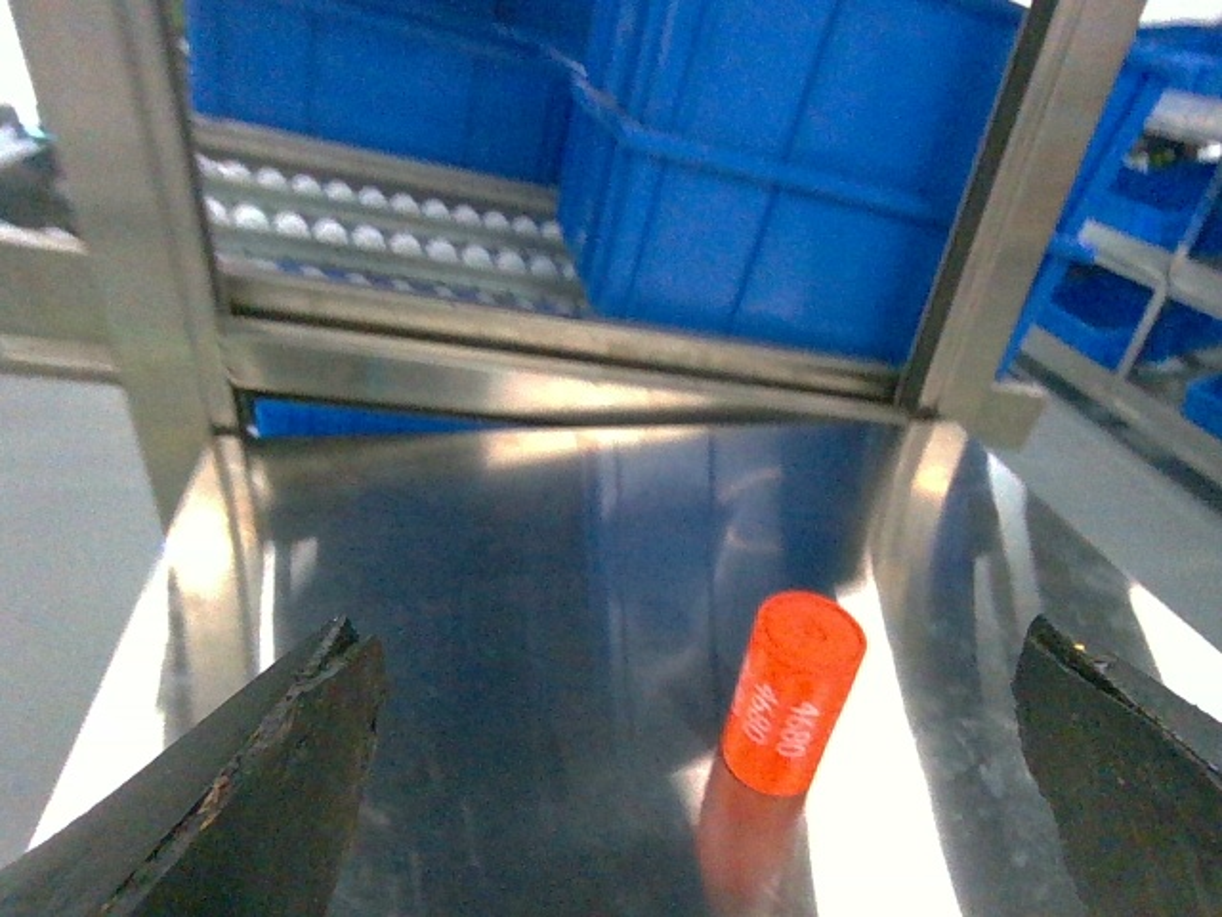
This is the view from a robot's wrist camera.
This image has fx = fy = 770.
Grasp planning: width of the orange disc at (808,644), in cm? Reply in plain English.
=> For the orange disc at (808,644), the width is 4.4 centimeters.
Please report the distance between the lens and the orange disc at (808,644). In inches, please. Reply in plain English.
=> Measured from the camera, the orange disc at (808,644) is 12.4 inches away.
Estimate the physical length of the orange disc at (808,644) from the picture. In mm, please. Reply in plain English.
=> From one end to the other, the orange disc at (808,644) is roughly 93 millimeters.
